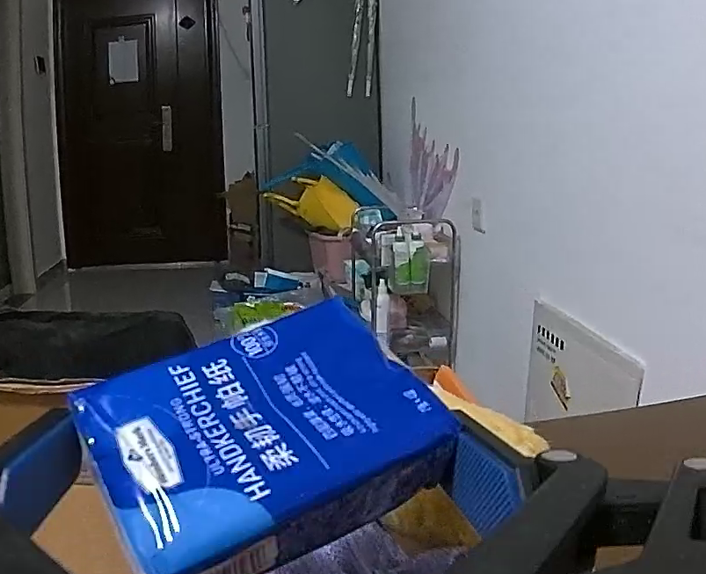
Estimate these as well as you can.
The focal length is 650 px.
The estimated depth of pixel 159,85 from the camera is 4.22 m.
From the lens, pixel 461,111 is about 1.80 m away.
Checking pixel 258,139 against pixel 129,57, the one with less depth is pixel 258,139.
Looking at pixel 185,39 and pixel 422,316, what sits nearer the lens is pixel 422,316.
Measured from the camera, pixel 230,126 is 4.39 m away.
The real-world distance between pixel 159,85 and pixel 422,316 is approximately 3.09 m.
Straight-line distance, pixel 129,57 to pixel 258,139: 1.98 m.
